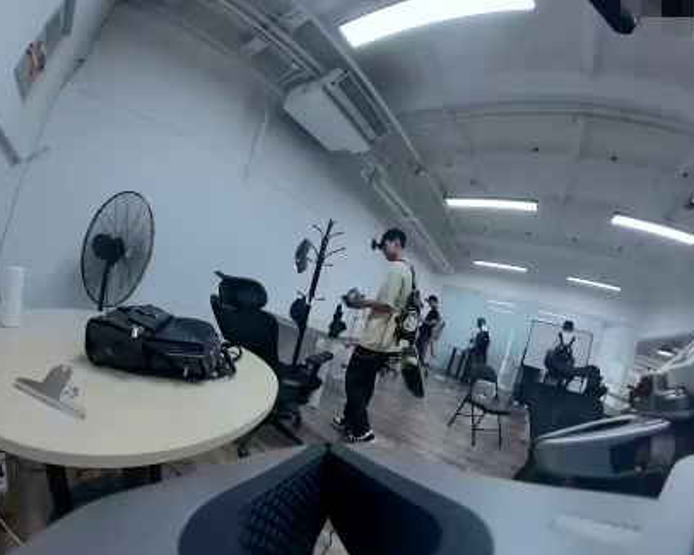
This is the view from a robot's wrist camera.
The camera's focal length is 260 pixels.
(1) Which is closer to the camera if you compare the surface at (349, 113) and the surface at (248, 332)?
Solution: The surface at (248, 332)
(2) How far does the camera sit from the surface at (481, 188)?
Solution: 4.0 m
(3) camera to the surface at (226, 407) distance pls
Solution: 0.5 m
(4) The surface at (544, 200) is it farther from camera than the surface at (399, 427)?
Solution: Yes
